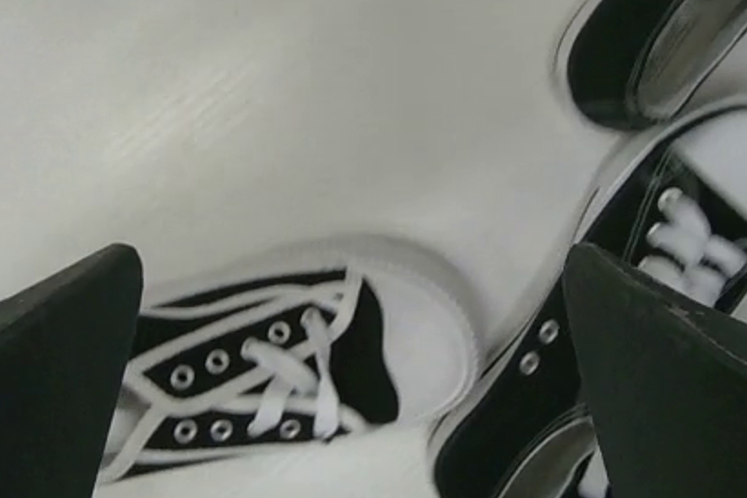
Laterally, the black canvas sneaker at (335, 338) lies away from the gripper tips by 1.1 centimeters left.
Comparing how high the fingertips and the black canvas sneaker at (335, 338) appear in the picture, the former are higher.
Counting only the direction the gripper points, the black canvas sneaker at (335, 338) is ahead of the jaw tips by 6.6 centimeters.
